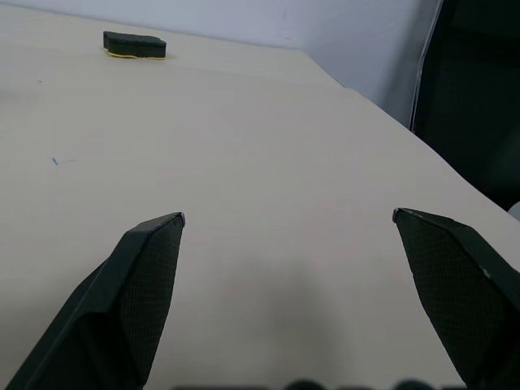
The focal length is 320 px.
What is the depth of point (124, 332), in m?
0.063
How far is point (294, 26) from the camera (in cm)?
64.0
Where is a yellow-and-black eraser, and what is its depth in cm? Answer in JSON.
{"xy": [119, 45], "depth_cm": 40.3}
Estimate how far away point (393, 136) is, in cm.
36.4
